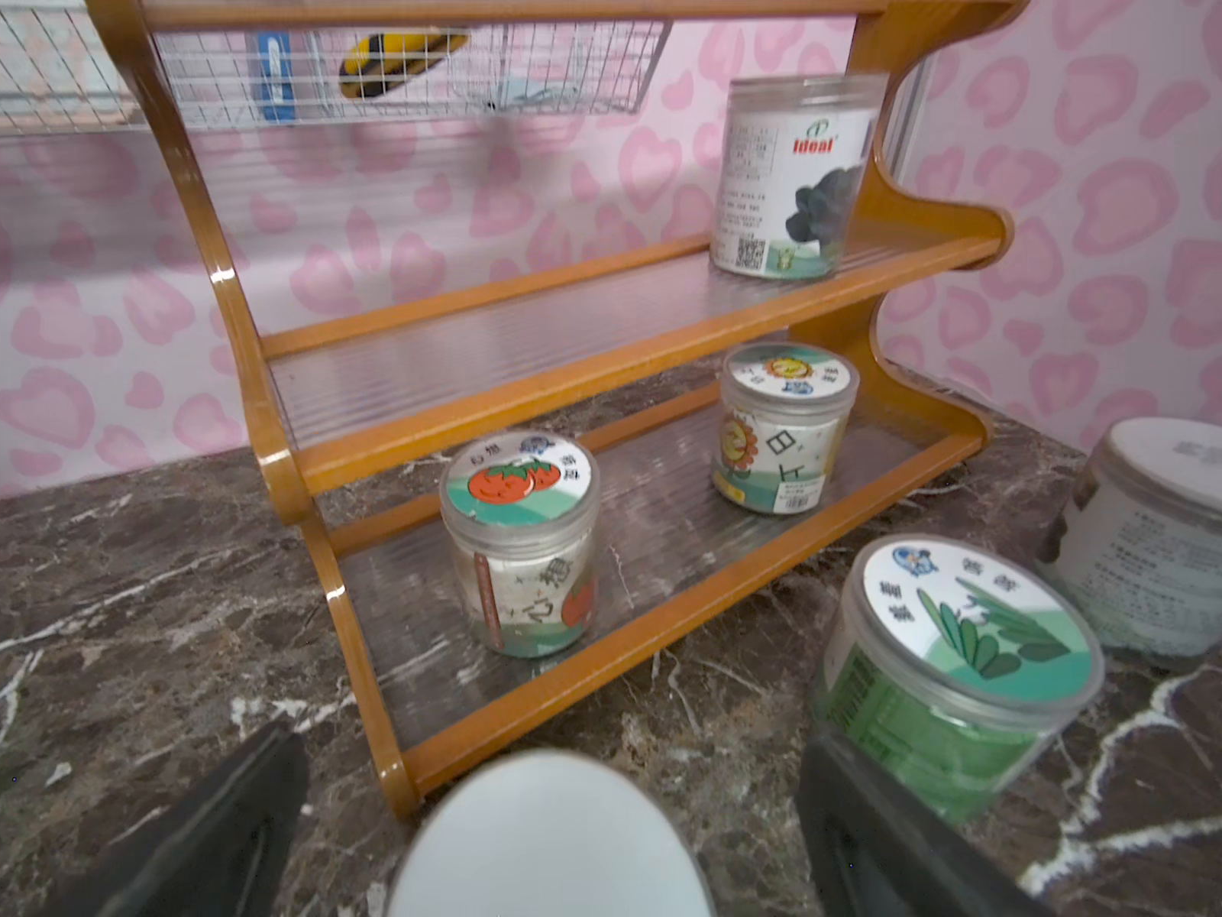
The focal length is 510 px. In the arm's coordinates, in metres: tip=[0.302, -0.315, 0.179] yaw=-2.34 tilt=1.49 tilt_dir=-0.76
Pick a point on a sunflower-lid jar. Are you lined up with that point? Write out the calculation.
Sunflower-lid jar: pixel (781, 429)
Where the gripper would land if lowered straight down: (558, 906)
Offset right in the picture ≈ 0.147 m
Offset up in the picture ≈ 0.235 m
Picture right, in the arm's axes = (cos(yaw), sin(yaw)) = (cos(-2.34), sin(-2.34)) = (-0.696, -0.718)
Picture up, in the arm's axes = (-sin(yaw), cos(yaw)) = (0.718, -0.696)
Move = offset right · picture right + offset up · picture up = 0.147 · (-0.696, -0.718) + 0.235 · (0.718, -0.696) = (0.066, -0.269) m
Goal = tip + move = (0.302, -0.315) + (0.066, -0.269) = (0.368, -0.584) m
Length of the move = √(0.066² + (-0.269)²) = 0.277 m
Lined up (within 0.02 m)? 0.277 ≥ 0.02, so no
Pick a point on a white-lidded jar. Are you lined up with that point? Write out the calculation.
White-lidded jar: pixel (548, 834)
Where the gripper would land if lowered straight down: (558, 906)
Offset right in the picture ≈ -0.003 m
Offset up in the picture ≈ 0.016 m
Picture right, in the arm's axes = (cos(yaw), sin(yaw)) = (cos(-2.34), sin(-2.34)) = (-0.696, -0.718)
Picture up, in the arm's axes = (-sin(yaw), cos(yaw)) = (0.718, -0.696)
Move = offset right · picture right + offset up · picture up = -0.003 · (-0.696, -0.718) + 0.016 · (0.718, -0.696) = (0.014, -0.009) m
Goal = tip + move = (0.302, -0.315) + (0.014, -0.009) = (0.316, -0.324) m
Length of the move = √(0.014² + (-0.009)²) = 0.017 m
Lined up (within 0.02 m)? 0.017 < 0.02, so yes
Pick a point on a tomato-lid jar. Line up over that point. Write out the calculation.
Tomato-lid jar: pixel (519, 547)
Where the gripper would land if lowered straight down: (558, 906)
Offset right in the picture ≈ -0.016 m
Offset up in the picture ≈ 0.126 m
Picture right, in the arm's axes = (cos(yaw), sin(yaw)) = (cos(-2.34), sin(-2.34)) = (-0.696, -0.718)
Picture up, in the arm's axes = (-sin(yaw), cos(yaw)) = (0.718, -0.696)
Move = offset right · picture right + offset up · picture up = -0.016 · (-0.696, -0.718) + 0.126 · (0.718, -0.696) = (0.102, -0.076) m
Goal = tip + move = (0.302, -0.315) + (0.102, -0.076) = (0.404, -0.391) m
Length of the move = √(0.102² + (-0.076)²) = 0.127 m
Lined up already (within 0.02 m)? 0.127 ≥ 0.02, so no
